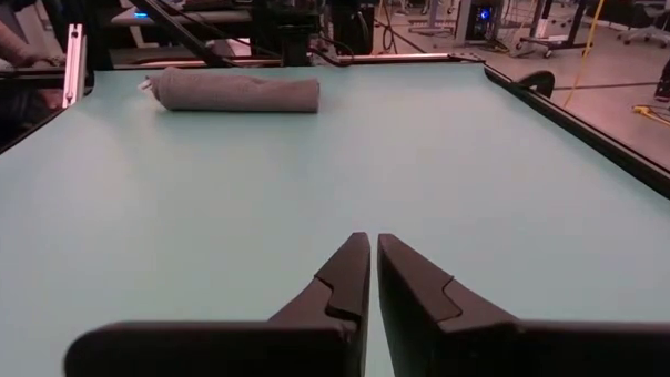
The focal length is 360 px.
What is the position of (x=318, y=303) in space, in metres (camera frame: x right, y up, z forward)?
(-0.003, -0.021, 0.064)

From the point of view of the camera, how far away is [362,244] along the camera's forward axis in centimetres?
9.8

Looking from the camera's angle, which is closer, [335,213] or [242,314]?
[242,314]

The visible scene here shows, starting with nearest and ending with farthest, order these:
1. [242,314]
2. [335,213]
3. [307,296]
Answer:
1. [307,296]
2. [242,314]
3. [335,213]

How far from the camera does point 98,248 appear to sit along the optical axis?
30.5 cm

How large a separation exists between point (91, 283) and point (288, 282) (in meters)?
0.150

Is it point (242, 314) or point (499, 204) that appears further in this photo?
point (499, 204)

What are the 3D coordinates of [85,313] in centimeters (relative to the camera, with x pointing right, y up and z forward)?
(-17.4, -8.7, 24.9)

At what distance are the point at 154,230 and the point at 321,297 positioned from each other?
0.306m

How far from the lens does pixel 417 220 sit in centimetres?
33.6

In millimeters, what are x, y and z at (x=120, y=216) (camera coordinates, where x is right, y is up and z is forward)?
(-205, -27, 342)

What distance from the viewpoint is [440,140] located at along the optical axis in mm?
476

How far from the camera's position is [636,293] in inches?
10.15

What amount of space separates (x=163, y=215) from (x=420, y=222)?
0.244m

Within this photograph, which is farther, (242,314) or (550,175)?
(550,175)

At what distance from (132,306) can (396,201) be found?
0.243 metres

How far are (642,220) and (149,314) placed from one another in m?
0.426

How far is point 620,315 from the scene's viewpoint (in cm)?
24.2

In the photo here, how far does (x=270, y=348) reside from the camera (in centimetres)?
3.4

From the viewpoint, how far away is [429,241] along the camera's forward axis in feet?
1.017

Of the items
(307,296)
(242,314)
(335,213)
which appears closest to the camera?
(307,296)

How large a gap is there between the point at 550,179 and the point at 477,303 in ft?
1.295

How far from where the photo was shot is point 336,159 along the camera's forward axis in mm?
431
